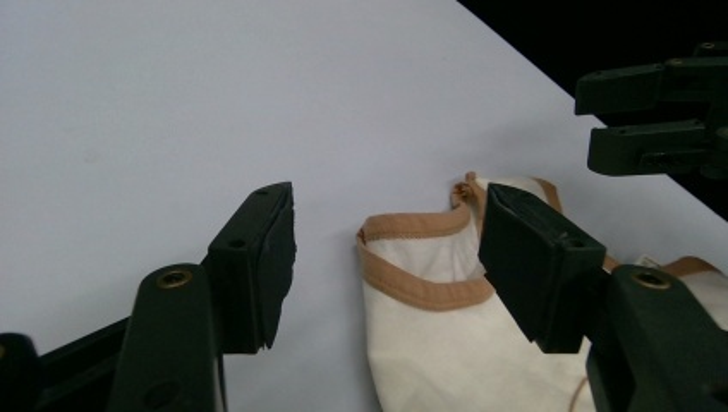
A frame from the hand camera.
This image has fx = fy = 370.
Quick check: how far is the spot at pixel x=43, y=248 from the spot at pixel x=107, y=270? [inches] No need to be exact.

1 in

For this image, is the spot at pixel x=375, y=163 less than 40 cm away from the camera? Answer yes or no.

yes

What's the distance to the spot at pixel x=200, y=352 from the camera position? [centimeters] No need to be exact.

5 cm

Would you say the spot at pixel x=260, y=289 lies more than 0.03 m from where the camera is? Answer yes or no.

yes

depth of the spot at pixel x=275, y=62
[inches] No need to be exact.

10 in

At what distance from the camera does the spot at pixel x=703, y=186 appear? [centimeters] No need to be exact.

38 cm

